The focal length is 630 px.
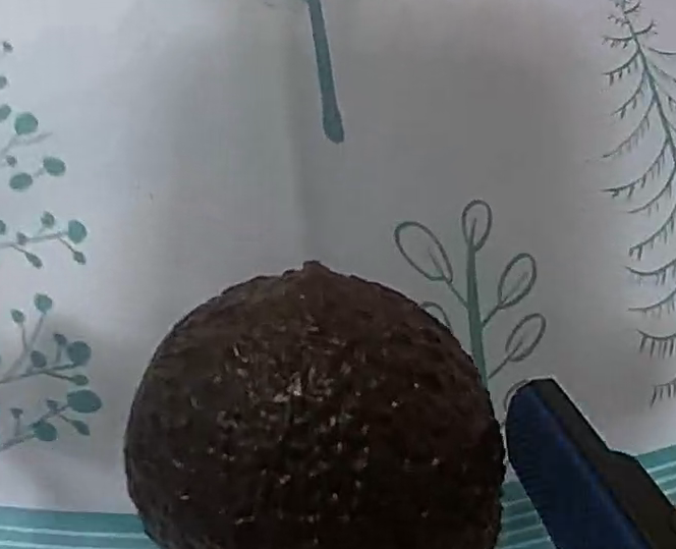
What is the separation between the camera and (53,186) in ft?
0.455

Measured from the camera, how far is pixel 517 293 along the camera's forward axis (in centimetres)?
15.4

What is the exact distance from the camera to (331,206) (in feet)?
0.493

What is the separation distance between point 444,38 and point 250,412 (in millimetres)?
129

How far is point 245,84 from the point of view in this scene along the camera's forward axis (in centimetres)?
15.4

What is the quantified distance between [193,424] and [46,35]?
123 mm

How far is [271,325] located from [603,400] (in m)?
0.105

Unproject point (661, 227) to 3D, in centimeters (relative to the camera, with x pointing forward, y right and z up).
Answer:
(16.7, 9.6, 1.1)

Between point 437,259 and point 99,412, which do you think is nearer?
point 99,412

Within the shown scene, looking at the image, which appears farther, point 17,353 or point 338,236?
point 338,236

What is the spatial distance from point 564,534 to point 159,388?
7.0 centimetres

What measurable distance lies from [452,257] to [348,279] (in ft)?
0.200

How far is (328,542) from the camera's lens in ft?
0.263

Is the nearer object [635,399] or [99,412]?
[99,412]

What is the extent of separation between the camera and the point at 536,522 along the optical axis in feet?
0.463

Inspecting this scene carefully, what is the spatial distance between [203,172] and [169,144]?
0.037 feet

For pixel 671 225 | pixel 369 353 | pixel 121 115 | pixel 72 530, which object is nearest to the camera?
pixel 369 353

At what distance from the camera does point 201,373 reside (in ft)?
0.278

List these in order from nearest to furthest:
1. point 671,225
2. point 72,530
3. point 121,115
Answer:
point 72,530
point 121,115
point 671,225

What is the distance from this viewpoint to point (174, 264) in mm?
140

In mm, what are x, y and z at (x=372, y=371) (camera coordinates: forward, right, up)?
(84, 5, -13)

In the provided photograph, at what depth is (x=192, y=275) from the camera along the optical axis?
0.461 ft

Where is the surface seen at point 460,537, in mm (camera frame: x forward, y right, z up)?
(90, 20, -41)
